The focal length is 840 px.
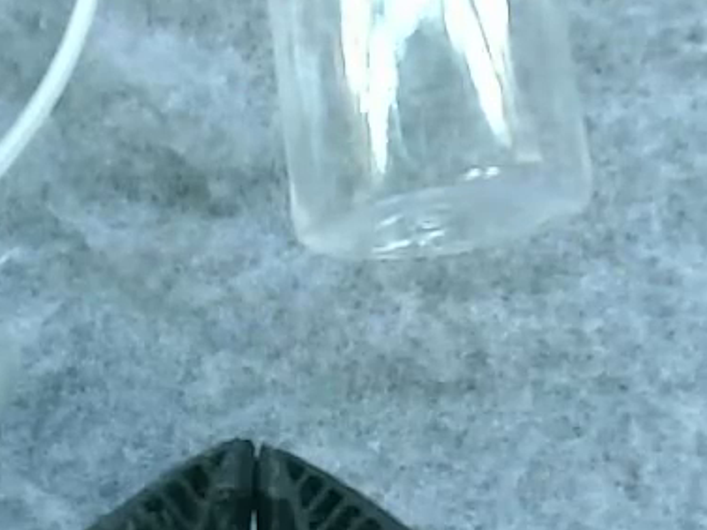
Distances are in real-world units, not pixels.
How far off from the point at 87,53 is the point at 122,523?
0.082 metres

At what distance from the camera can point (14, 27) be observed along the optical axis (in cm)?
14.6

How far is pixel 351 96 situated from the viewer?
14.4 centimetres

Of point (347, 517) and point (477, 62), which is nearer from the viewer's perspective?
point (347, 517)

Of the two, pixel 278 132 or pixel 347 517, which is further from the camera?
pixel 278 132

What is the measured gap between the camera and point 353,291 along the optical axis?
0.455ft

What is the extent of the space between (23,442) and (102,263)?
0.032m

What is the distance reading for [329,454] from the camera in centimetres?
13.3

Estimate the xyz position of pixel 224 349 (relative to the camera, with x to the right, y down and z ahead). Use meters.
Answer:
(-0.021, 0.014, 0.136)

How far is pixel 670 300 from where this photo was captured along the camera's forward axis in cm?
13.9

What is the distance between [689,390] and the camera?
136 mm

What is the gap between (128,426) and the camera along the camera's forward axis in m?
0.133

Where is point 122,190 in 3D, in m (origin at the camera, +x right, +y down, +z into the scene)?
(-0.039, -0.013, 0.141)

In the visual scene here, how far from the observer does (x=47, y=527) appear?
0.130 meters

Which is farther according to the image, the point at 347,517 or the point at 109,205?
the point at 109,205

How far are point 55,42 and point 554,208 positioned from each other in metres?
0.089

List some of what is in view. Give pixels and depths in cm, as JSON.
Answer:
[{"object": "thin tube", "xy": [53, 83], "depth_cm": 14.4}]

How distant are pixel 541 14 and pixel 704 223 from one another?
4.5 centimetres
